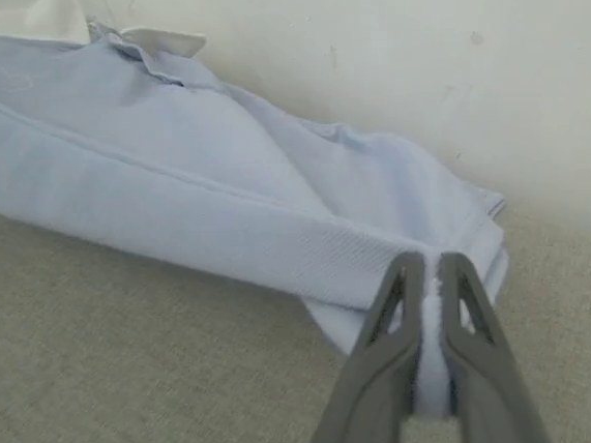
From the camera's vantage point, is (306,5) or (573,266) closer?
(573,266)

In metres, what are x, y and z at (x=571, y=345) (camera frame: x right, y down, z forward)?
(0.131, 0.061, 0.226)

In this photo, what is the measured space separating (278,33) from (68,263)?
0.838 feet

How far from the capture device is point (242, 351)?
0.790 ft

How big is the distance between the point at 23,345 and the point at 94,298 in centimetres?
3.3

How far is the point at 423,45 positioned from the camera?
14.58 inches

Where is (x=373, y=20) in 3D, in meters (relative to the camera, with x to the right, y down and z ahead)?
(0.057, -0.153, 0.382)

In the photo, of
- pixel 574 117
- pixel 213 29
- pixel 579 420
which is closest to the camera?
pixel 579 420

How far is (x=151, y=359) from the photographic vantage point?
243mm

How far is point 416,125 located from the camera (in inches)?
16.77

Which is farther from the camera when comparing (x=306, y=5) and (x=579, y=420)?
(x=306, y=5)

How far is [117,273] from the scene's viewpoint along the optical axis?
283mm

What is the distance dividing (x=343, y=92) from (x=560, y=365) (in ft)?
0.999

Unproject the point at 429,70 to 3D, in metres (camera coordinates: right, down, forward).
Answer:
(0.101, -0.117, 0.383)

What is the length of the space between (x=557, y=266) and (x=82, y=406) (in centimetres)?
23.5

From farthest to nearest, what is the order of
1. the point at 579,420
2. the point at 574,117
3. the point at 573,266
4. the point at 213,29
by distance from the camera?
the point at 213,29 → the point at 574,117 → the point at 573,266 → the point at 579,420

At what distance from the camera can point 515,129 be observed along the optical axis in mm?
373

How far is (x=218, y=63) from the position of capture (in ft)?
1.682

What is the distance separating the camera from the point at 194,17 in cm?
49.0

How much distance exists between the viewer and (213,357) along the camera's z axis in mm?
240

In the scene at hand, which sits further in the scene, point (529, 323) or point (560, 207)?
point (560, 207)

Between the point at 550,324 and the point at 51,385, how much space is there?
0.726 ft

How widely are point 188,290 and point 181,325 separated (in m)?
0.020
